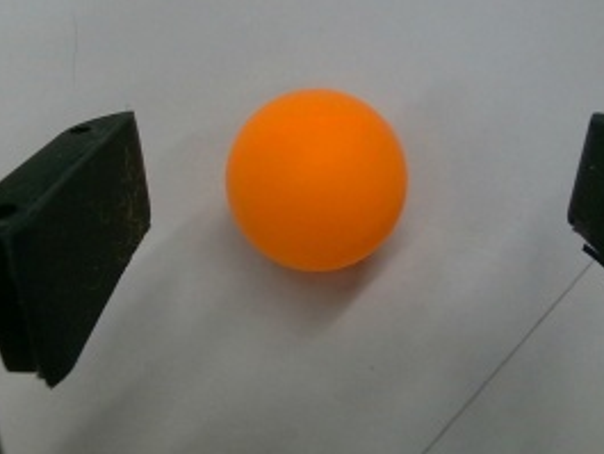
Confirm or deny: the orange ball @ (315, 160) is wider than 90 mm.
No

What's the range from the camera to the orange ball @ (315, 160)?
97 mm

